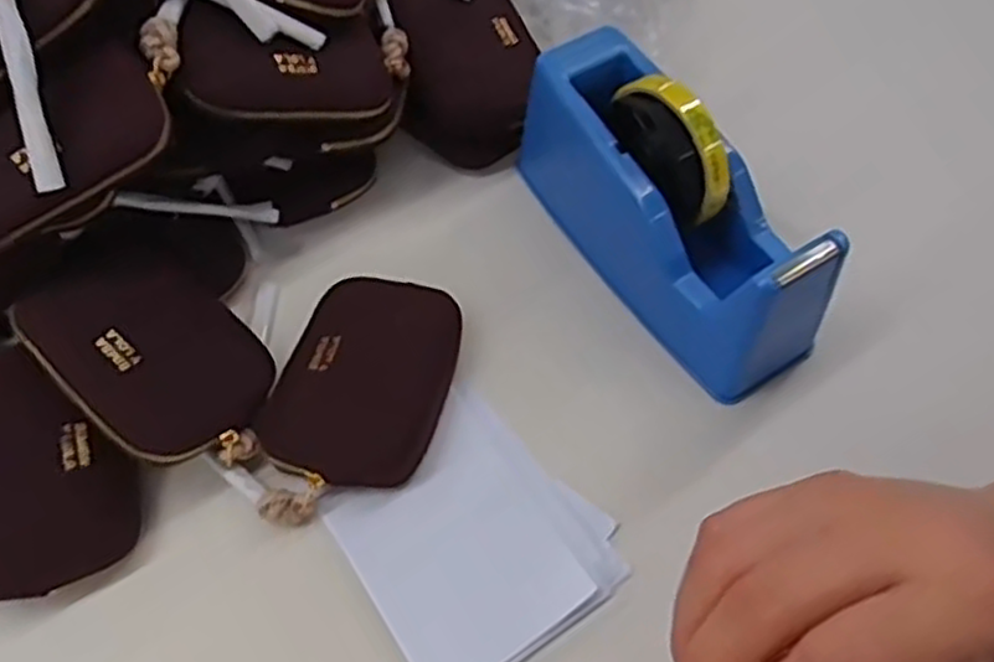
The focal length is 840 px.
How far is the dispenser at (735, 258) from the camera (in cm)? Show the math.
Edge pixels: (535, 72), (812, 349)
Actual size ≈ 21.5 cm
Size in pixels = sqrt((812 - 535)^2 + (349 - 72)^2) = 392 px
Distance = focal length * actual size / size in pixels = 840 * 21.5 / 392 = 46.1 cm
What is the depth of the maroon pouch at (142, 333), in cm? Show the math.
Edge pixels: (72, 249), (243, 431)
Actual size ≈ 12.3 cm
Size in pixels = sqrt((243 - 72)^2 + (431 - 249)^2) = 250 px
Distance = focal length * actual size / size in pixels = 840 * 12.3 / 250 = 41.3 cm
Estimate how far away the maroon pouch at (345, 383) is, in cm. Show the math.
Edge pixels: (423, 285), (324, 482)
Actual size ≈ 11.4 cm
Size in pixels = sqrt((423 - 324)^2 + (482 - 285)^2) = 220 px
Distance = focal length * actual size / size in pixels = 840 * 11.4 / 220 = 43.5 cm
